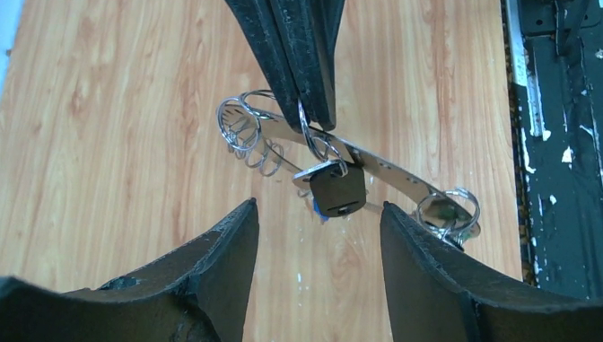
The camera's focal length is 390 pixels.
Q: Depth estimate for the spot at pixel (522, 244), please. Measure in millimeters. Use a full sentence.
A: The spot at pixel (522, 244) has a depth from the camera of 352 millimeters.
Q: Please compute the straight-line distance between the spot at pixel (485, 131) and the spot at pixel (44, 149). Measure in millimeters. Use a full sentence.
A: The distance of the spot at pixel (485, 131) from the spot at pixel (44, 149) is about 570 millimeters.
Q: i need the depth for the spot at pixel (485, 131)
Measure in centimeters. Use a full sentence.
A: Seen from the camera, the spot at pixel (485, 131) lies at a depth of 37.6 centimeters.
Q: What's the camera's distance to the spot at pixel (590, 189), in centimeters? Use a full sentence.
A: The spot at pixel (590, 189) lies at roughly 33.5 centimeters from the camera.
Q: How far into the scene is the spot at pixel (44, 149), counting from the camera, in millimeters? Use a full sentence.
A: From the viewpoint of this photo, the spot at pixel (44, 149) is 556 millimeters away.
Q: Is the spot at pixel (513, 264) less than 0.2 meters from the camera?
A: Nope
